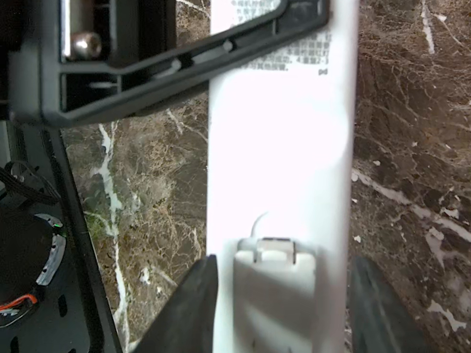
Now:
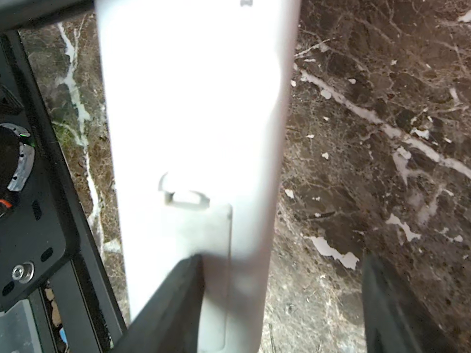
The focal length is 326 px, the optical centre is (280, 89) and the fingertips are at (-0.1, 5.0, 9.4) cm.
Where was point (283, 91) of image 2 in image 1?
[349, 143]
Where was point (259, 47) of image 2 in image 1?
[330, 103]
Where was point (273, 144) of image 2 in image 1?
[343, 188]
